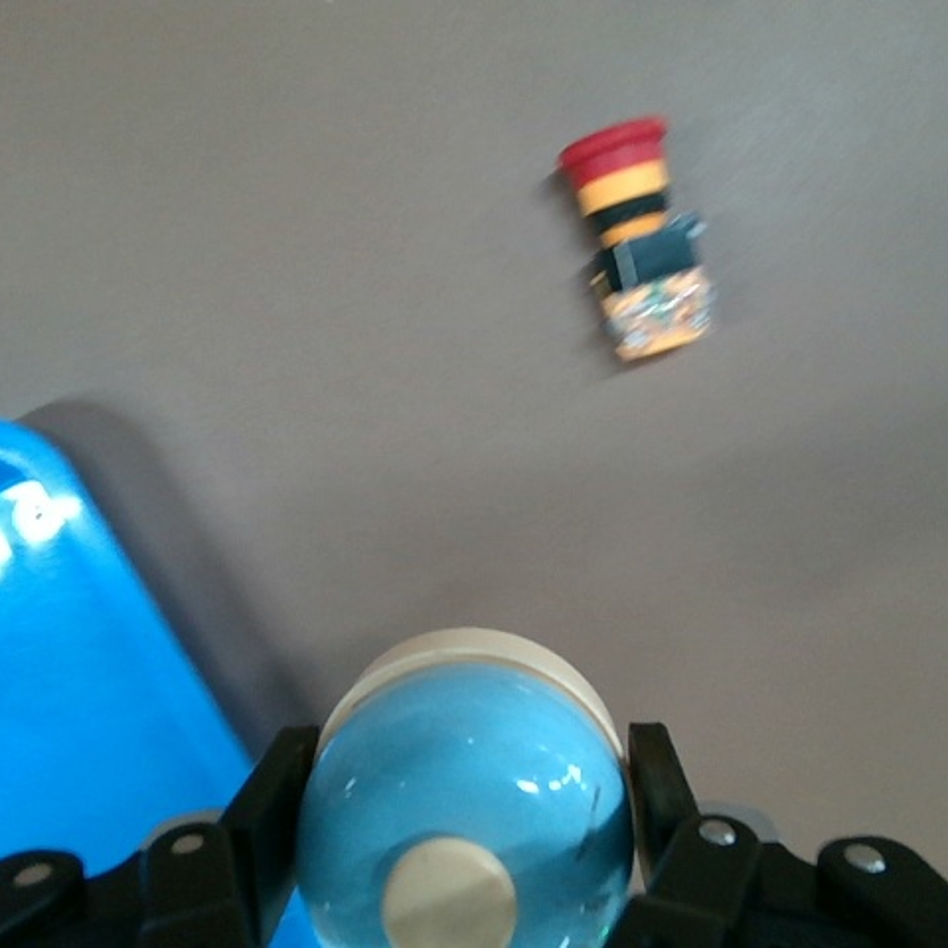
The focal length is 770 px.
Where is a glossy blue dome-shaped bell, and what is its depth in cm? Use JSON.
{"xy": [467, 806], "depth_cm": 11.9}
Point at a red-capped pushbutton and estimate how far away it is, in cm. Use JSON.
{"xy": [636, 237], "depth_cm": 26.2}
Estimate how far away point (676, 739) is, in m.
0.317
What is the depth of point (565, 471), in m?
0.301
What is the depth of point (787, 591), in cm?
30.8
